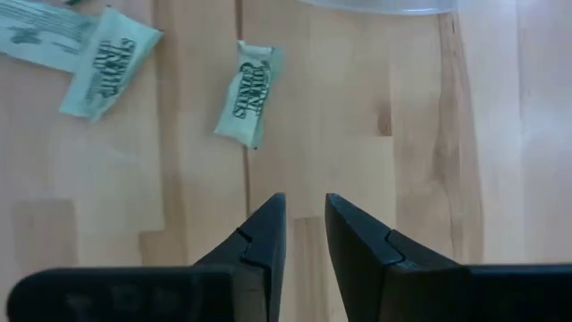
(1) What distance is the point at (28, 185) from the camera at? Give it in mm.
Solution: 143 millimetres
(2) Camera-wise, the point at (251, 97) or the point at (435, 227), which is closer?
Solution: the point at (251, 97)
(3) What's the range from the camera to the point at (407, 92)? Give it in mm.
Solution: 171 millimetres
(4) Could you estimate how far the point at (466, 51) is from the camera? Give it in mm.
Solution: 177 millimetres
